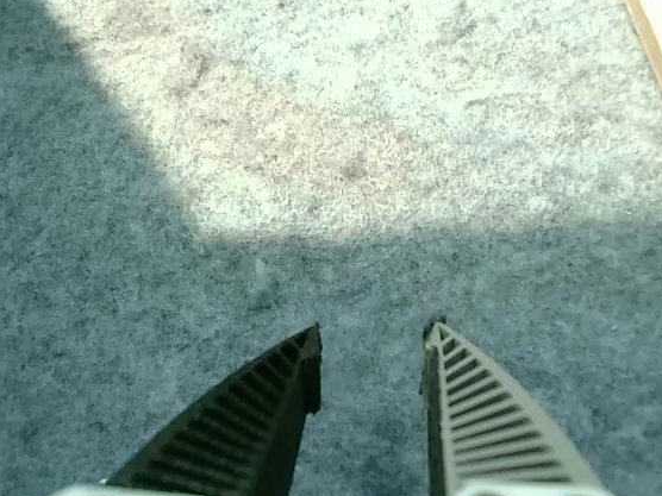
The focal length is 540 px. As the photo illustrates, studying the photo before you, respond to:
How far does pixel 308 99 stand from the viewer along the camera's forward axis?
0.169 m

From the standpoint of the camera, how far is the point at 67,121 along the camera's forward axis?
0.636ft

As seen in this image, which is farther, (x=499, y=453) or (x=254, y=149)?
(x=254, y=149)

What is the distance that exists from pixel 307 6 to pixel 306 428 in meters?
0.132

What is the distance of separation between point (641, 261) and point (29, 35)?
0.725 feet

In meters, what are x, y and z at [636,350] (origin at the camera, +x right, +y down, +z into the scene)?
(0.075, 0.025, 0.131)

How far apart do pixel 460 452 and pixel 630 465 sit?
69 millimetres

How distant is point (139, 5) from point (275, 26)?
0.177 ft

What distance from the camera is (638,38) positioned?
148mm

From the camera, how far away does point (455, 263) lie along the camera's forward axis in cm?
14.7

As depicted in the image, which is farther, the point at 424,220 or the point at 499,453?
the point at 424,220

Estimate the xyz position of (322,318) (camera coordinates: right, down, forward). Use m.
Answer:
(-0.003, 0.020, 0.153)

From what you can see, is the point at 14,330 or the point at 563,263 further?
the point at 14,330

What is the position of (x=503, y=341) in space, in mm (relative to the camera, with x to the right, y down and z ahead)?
(45, 25, 140)

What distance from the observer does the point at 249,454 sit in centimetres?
9.1

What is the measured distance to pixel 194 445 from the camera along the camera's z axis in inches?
3.59

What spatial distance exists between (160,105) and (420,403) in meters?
0.128

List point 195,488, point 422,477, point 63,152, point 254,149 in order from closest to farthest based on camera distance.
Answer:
point 195,488
point 422,477
point 254,149
point 63,152

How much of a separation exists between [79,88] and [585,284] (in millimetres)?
178

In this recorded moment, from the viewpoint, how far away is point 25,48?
0.206m

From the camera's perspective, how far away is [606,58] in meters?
0.149

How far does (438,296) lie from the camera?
0.146m

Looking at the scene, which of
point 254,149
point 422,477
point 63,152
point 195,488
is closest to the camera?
point 195,488
